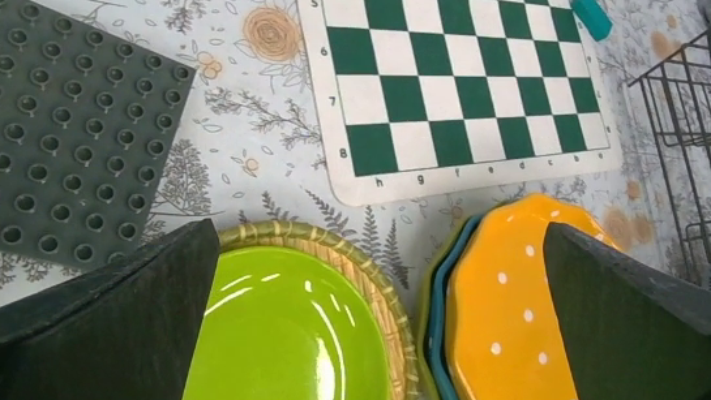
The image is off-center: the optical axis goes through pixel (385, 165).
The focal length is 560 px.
Tell me the x, y and z of the grey studded baseplate as seen from the camera, in cm, with x right, y up, z forward.
[-18.4, 0.4, 26.8]
